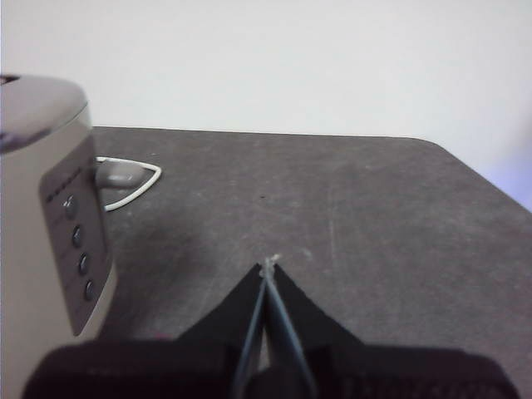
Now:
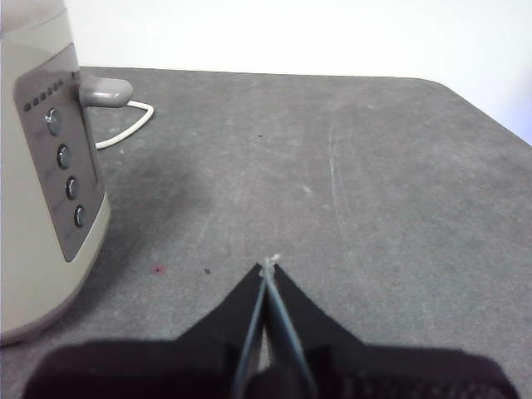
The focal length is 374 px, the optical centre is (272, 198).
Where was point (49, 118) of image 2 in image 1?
[67, 204]
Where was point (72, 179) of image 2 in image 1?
[84, 256]
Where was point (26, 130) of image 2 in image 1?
[47, 219]
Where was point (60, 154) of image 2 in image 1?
[75, 234]
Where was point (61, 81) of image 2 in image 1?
[79, 169]
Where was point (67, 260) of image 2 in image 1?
[75, 334]
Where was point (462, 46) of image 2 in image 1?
[455, 109]
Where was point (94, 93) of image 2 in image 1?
[109, 177]
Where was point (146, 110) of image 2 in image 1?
[154, 172]
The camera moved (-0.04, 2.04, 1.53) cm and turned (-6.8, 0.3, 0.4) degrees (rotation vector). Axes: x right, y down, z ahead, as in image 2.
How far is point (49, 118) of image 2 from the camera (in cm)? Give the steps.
Match in image 1: (67, 204)
Lens distortion: small
With the camera's turn undone = (67, 204) rotated by (6.8, -0.3, -0.4) degrees = (63, 161)
Disparity in y = 161 − 118 = 43 px
Pixels from centre = 161 − 198 = -37 px
Depth = (focal length × move down − pixels from centre × move ahead) ÷ disparity = (374 × 2.04 − (-37) × 1.53) ÷ 43 = (762.96 − (-56.61)) ÷ 43 = 819.57 ÷ 43 = 19.1 cm
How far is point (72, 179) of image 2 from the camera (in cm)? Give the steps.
Match in image 1: (84, 256)
Lens distortion: small
With the camera's turn undone = (84, 256) rotated by (6.8, -0.3, -0.4) degrees = (84, 213)
Disparity in y = 213 − 179 = 34 px
Pixels from centre = 213 − 198 = 15 px
Depth = (focal length × move down − pixels from centre × move ahead) ÷ disparity = (374 × 2.04 − 15 × 1.53) ÷ 34 = (762.96 − 22.95) ÷ 34 = 740.01 ÷ 34 = 21.8 cm
